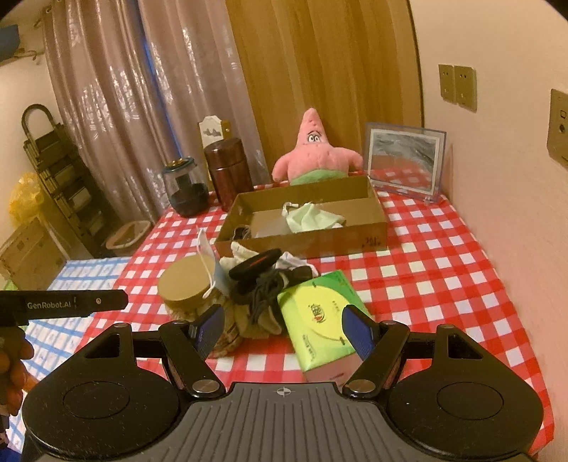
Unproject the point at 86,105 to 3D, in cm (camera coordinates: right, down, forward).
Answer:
(-154.2, -109.6, 141.8)

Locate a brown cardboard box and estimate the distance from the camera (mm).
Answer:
[355, 237], 477 mm

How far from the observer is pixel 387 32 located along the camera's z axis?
507mm

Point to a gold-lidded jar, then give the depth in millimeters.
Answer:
(185,288), 325 millimeters

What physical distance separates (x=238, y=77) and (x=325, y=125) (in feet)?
3.25

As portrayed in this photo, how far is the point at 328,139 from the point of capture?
28.99 inches

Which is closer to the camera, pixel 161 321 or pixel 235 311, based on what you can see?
pixel 235 311

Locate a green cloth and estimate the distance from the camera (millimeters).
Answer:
(309, 216), 553 millimeters

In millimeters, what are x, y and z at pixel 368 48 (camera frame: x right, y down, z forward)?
(230, -535, 550)

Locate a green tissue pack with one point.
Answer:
[320,313]

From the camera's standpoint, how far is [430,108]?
581 millimetres

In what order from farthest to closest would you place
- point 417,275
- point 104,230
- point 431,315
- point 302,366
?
point 104,230, point 417,275, point 431,315, point 302,366

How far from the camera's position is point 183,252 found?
0.63 m

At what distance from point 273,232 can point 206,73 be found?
4.457ft

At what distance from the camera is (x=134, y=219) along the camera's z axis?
209.8 centimetres

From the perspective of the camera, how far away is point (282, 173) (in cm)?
68.9

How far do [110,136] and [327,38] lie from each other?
1.81 m

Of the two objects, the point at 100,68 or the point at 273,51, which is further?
the point at 100,68

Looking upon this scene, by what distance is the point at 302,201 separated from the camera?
0.67m

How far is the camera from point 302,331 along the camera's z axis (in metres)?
0.29
